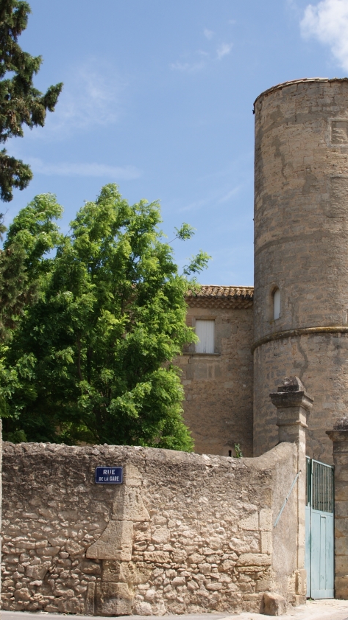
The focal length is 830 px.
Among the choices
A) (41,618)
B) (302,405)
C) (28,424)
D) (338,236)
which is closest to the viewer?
(41,618)

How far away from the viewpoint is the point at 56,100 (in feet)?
32.1

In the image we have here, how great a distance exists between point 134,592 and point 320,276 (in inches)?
532

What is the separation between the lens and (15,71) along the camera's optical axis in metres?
9.39

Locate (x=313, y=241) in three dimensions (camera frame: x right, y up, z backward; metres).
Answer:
(3.80, 1.86, -22.54)

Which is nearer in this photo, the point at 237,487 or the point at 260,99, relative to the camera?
the point at 237,487

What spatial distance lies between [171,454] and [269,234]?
13.8 metres

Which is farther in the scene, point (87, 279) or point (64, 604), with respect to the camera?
point (87, 279)

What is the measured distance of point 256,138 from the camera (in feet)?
82.5

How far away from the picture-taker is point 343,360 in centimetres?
2161

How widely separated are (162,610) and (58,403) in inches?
368

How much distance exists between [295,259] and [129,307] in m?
5.27

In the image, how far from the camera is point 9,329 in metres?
8.48

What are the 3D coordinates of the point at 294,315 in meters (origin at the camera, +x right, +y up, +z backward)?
(3.27, -0.14, -22.51)

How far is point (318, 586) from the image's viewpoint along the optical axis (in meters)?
14.0

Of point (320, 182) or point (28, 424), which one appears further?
point (320, 182)

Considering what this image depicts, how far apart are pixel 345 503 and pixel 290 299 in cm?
835

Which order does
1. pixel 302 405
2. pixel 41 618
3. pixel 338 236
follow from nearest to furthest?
pixel 41 618 → pixel 302 405 → pixel 338 236

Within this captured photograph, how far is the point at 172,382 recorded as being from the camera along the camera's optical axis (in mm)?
19228

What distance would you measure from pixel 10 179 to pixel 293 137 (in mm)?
15569

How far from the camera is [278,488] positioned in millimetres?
11785

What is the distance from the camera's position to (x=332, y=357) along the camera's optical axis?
71.1ft

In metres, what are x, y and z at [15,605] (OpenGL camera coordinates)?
(-1.96, -3.67, -10.44)
